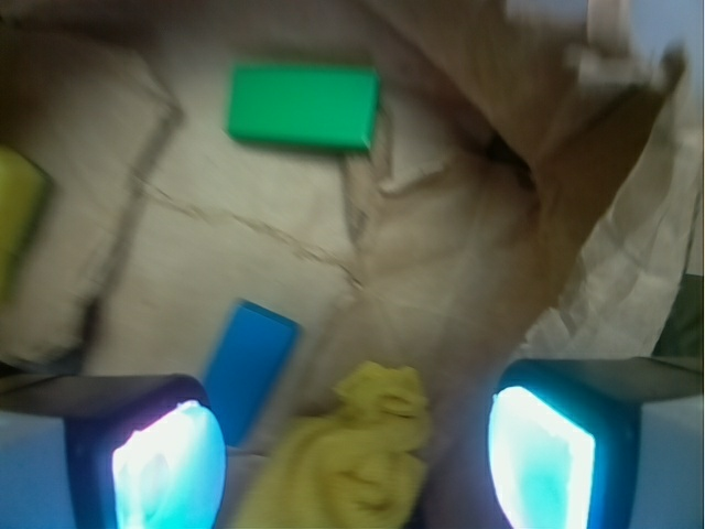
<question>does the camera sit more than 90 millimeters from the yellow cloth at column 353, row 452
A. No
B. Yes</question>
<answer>B</answer>
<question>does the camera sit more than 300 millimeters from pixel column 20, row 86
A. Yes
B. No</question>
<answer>B</answer>
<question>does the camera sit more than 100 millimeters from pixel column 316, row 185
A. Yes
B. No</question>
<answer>A</answer>
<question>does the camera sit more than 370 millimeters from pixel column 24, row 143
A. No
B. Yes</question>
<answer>A</answer>
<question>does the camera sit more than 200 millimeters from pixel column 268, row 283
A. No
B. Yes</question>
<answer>A</answer>
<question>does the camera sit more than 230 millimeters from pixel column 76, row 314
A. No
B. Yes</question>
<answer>A</answer>
